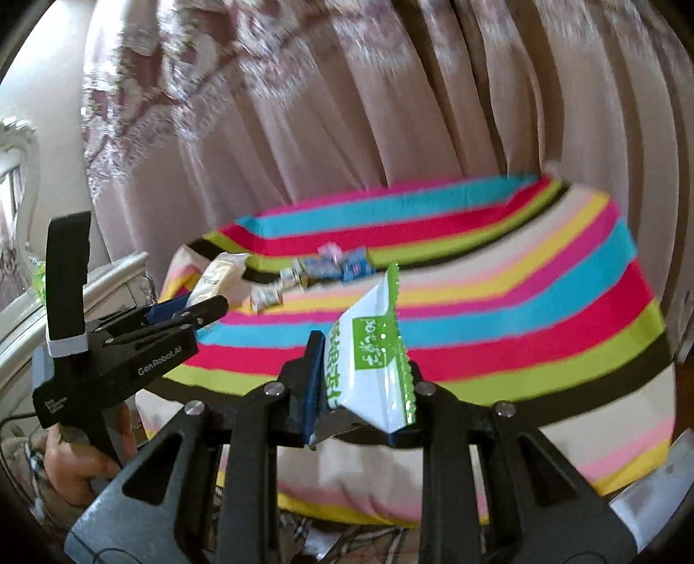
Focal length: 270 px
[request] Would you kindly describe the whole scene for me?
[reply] A black gripper in the foreground holds a packet in front of a surface covered with brightly striped fabric, where a few small wrapped items are lying. To the left, a person's hand holds another black gripper labelled GenRobot, which has a pale packet at its jaws. A draped curtain with lace-like trim hangs behind, and ornate white furniture stands at the left edge.
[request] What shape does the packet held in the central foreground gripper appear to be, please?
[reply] Roughly triangular, with a pointed top
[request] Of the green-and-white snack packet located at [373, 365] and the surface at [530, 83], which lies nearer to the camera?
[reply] the green-and-white snack packet located at [373, 365]
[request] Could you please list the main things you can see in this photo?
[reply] Grippers, a hand, packets, striped fabric, curtain, ornate white furniture
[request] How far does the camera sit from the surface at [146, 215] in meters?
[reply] 0.637 meters.
